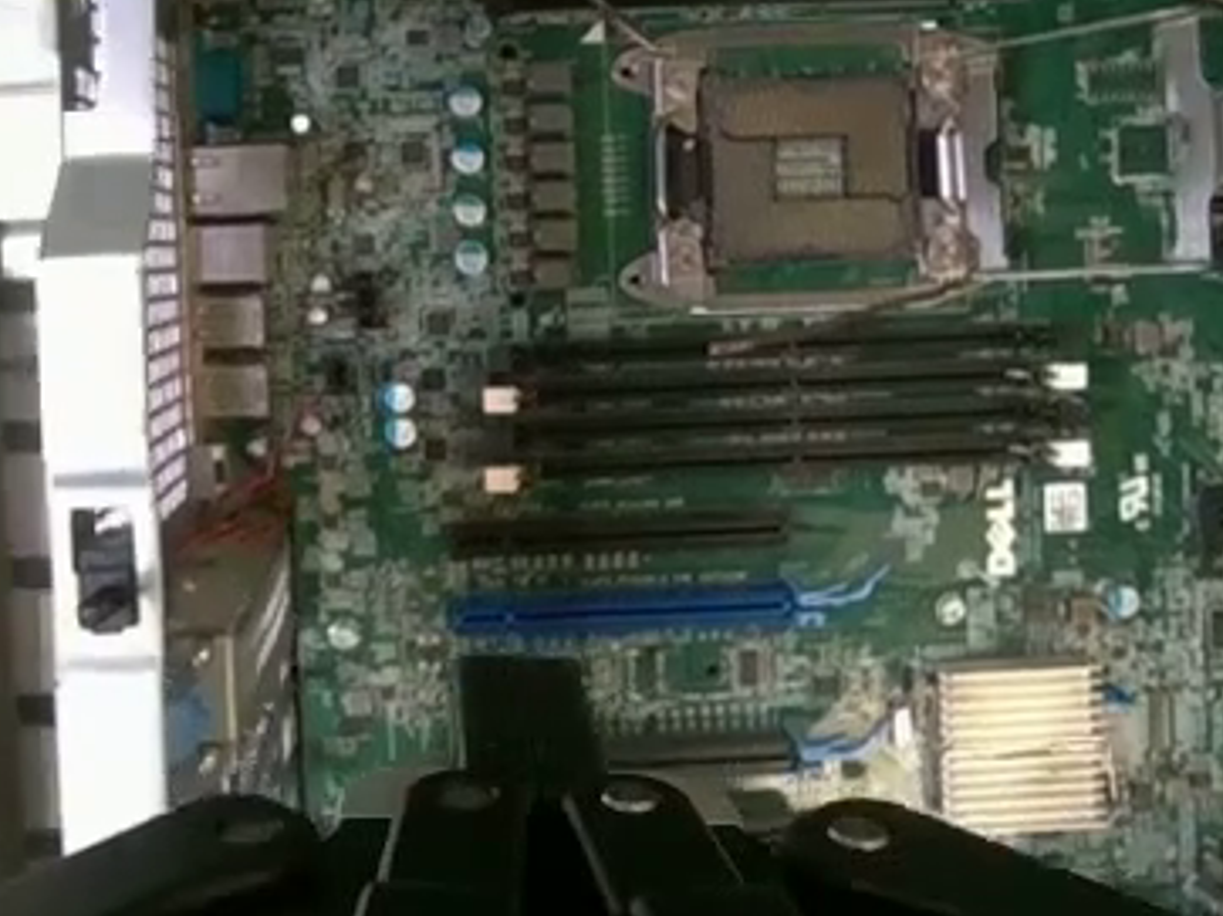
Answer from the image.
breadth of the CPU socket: 88mm.
